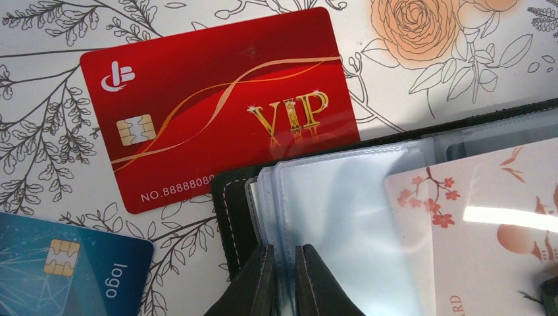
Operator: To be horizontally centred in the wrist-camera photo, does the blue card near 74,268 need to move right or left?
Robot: right
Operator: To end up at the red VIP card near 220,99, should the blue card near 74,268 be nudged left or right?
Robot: right
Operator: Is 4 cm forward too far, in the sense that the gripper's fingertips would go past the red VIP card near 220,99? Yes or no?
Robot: yes
